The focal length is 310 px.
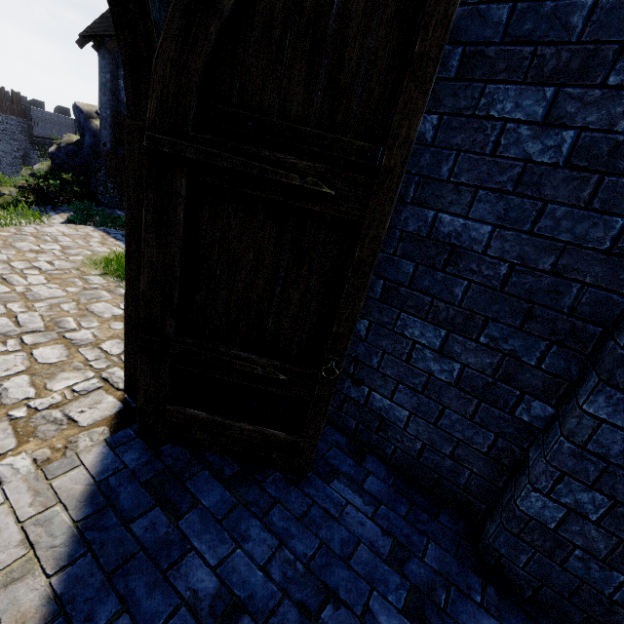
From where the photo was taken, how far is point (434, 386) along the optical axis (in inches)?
93.2

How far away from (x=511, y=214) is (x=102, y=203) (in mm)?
19583

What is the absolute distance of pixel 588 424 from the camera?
1.64 meters

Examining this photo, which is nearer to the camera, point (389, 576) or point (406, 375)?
point (389, 576)

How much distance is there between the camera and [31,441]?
2199 mm

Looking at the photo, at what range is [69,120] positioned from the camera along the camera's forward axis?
1464 inches

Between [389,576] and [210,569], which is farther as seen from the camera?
[389,576]

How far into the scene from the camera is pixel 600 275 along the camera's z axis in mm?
1728

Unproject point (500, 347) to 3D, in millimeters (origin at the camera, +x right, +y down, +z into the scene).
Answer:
(1251, 236, 2068)

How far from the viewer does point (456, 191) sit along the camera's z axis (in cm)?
204

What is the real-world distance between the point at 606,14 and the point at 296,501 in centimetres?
330

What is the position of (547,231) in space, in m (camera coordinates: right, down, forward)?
(1.37, -0.47, 1.82)

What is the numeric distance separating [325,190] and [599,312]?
168cm

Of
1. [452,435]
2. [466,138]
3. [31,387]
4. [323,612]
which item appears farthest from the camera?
[31,387]

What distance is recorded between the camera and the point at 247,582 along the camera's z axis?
1.73m

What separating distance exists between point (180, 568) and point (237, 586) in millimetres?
325

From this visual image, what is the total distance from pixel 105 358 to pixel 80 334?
57 cm

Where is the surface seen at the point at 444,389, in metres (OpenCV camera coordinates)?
(0.99, 0.58, 2.33)

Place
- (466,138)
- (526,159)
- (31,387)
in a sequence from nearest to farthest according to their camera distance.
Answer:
1. (526,159)
2. (466,138)
3. (31,387)

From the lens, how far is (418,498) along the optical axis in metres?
2.49

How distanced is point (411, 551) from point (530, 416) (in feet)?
3.93

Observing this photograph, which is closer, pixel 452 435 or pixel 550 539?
pixel 550 539

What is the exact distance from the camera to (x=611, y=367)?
157 centimetres
